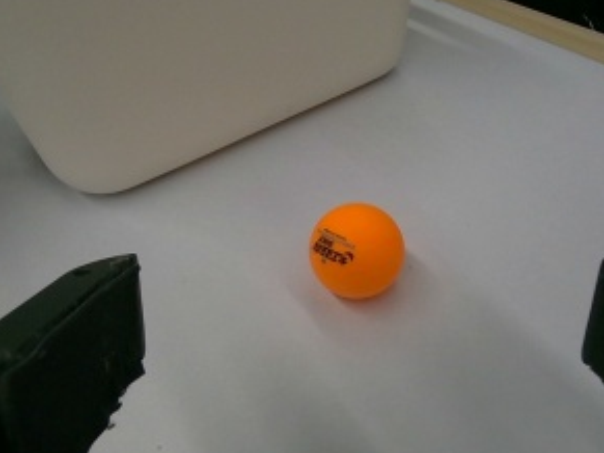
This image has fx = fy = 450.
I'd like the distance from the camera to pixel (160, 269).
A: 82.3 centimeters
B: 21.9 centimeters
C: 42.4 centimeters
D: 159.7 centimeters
B: 21.9 centimeters
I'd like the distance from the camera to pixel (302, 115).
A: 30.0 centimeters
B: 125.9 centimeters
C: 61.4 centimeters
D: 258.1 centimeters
A: 30.0 centimeters
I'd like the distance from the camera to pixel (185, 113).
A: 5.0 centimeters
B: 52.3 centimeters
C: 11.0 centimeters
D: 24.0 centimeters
D: 24.0 centimeters
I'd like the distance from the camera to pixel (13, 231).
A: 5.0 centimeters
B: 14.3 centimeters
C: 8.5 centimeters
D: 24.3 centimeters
D: 24.3 centimeters
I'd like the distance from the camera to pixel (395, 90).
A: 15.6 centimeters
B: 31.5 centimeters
B: 31.5 centimeters
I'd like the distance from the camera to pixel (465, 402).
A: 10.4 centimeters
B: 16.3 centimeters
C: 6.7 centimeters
B: 16.3 centimeters
